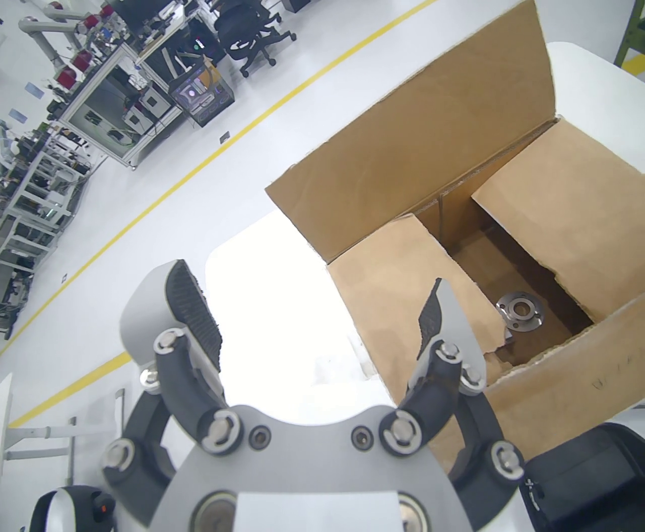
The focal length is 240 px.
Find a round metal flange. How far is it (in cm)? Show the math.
Location: (519, 313)
Edges: (512, 293), (532, 330)
Apparent span = √((532 - 512)² + (330 - 293)²) = 42 px
Real span ≈ 5.5 cm
Distance from the camera = focal length · real span / apparent span = 240 · 5.5 / 42 = 31.4 cm
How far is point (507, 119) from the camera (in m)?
0.24
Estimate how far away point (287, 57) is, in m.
2.17
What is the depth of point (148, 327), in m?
0.08
